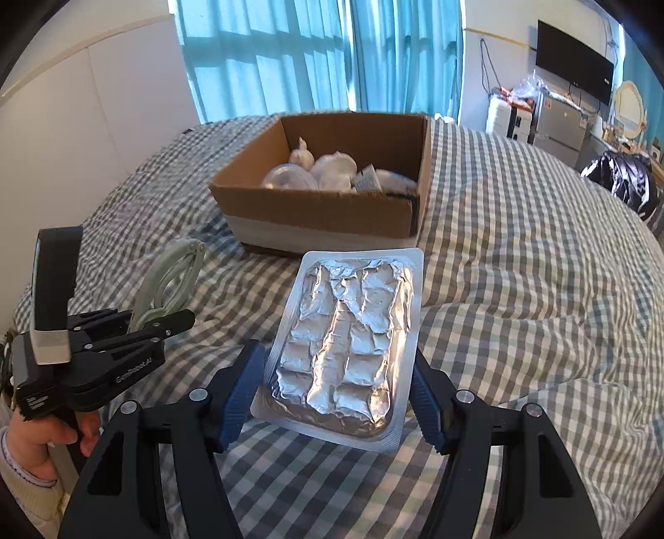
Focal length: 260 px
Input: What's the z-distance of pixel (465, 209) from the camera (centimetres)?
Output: Maybe 30.6cm.
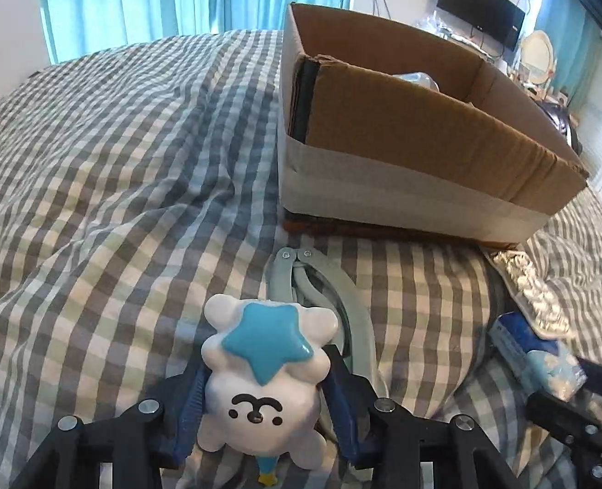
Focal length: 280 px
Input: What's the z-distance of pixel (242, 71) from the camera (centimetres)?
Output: Maybe 28.9cm.
